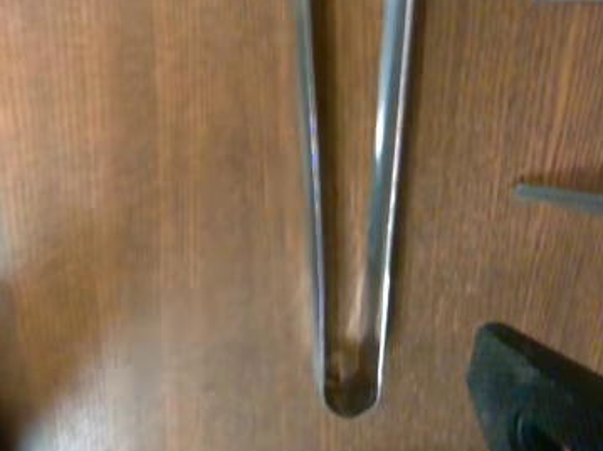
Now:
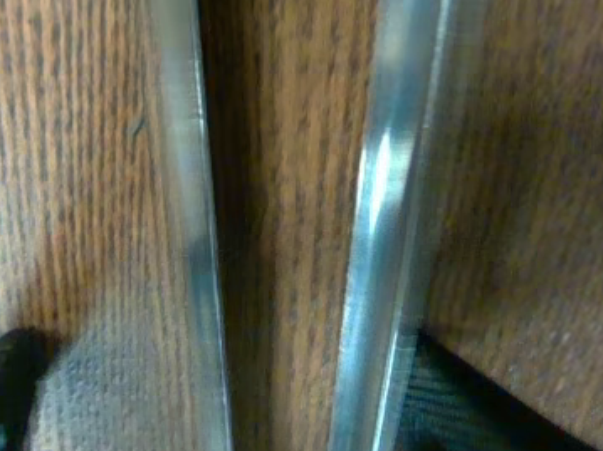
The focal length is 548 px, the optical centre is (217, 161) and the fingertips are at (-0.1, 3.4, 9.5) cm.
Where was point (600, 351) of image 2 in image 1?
[499, 136]
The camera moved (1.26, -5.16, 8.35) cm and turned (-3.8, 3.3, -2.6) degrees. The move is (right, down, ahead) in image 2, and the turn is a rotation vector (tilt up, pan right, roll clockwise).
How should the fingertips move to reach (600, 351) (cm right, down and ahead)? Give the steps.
Match in image 1: (499, 136)
Lens distortion: small
Corrected for the turn = (499, 136) rotated by (3.8, -3.3, 2.6) degrees = (463, 112)
Shift in y = 112 − 351 = -239 px
Pixels from centre = 112 − 161 = -49 px
Depth = (focal length × move down − pixels from centre × move ahead) / shift = (548 × (-5.16) − (-49) × 8.35) / (-239) = (-2827.68 − (-409.15)) / (-239) = -2418.53 / (-239) = 10.1 cm
Right of the camera = (x − centre x) × depth / focal length = (600 − 217) × 10.1 / 548 = 7.1 cm
Down from the camera = (y − centre y) × depth / focal length = (351 − 161) × 10.1 / 548 = 3.5 cm
Offset = (right, down, depth) − fingertips = (7.1, 3.5, 10.1) − (-0.1, 3.4, 9.5) = (7.2, 0.1, 0.6) cm
Between the fingers? no
